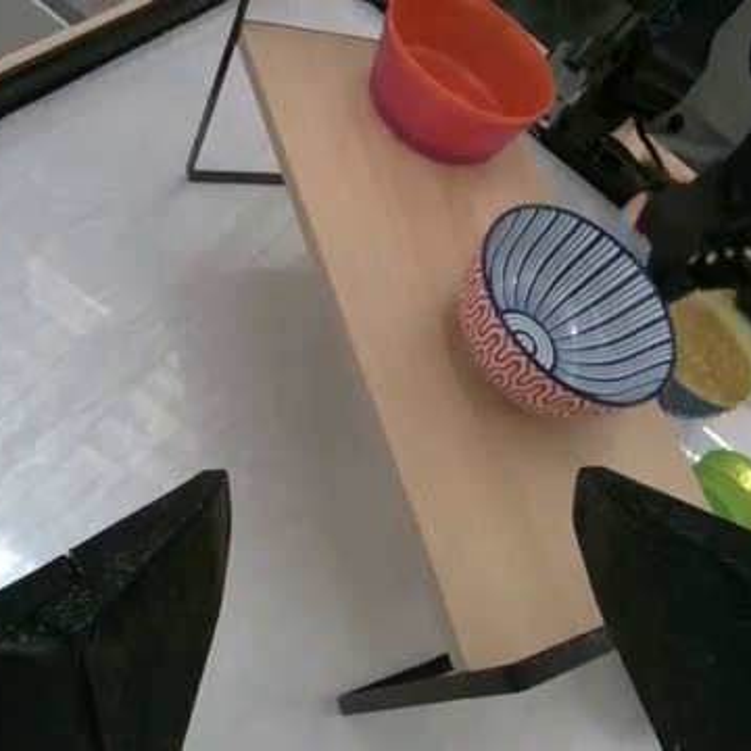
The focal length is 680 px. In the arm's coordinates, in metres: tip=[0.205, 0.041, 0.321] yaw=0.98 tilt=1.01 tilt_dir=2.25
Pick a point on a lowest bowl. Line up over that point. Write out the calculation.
Lowest bowl: at (560, 309)
Spot straight below the gripper: (107, 728)
Error right in the picture ≈ 0.182 m
Error up in the picture ≈ 0.200 m
Picture right, in the arm's axes = (cos(yaw), sin(yaw)) = (cos(0.98), sin(0.98)) = (0.557, 0.830)
Picture up, in the arm's axes = (-sin(yaw), cos(yaw)) = (-0.830, 0.557)
Move = error right × picture right + error up × picture up = 0.182 × (0.557, 0.830) + 0.200 × (-0.830, 0.557) = (-0.065, 0.262) m
Goal = tip + move = (0.205, 0.041) + (-0.065, 0.262) = (0.140, 0.303) m
Length of the move = √((-0.065)² + 0.262²) = 0.270 m
Lined up to begin with (within 0.02 m)? 0.270 ≥ 0.02, so no
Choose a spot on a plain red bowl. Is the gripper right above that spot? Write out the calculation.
Plain red bowl: at (464, 76)
Spot straight below the gripper: (107, 728)
Error right in the picture ≈ 0.132 m
Error up in the picture ≈ 0.378 m
Picture right, in the arm's axes = (cos(yaw), sin(yaw)) = (cos(0.98), sin(0.98)) = (0.557, 0.830)
Picture up, in the arm's axes = (-sin(yaw), cos(yaw)) = (-0.830, 0.557)
Move = error right × picture right + error up × picture up = 0.132 × (0.557, 0.830) + 0.378 × (-0.830, 0.557) = (-0.240, 0.320) m
Goal = tip + move = (0.205, 0.041) + (-0.240, 0.320) = (-0.035, 0.361) m
Length of the move = √((-0.240)² + 0.320²) = 0.400 m
Lined up (within 0.02 m)? 0.400 ≥ 0.02, so no
